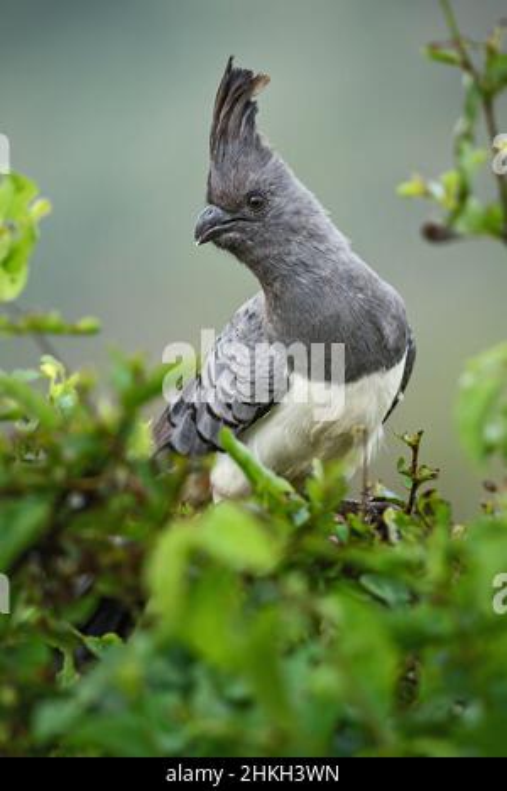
Teleop here, how wide is the bird near (x=286, y=318) so I can set the jaws? Use a full sentence. A gripper closing on the bird near (x=286, y=318) needs an opening of about 0.10 m.
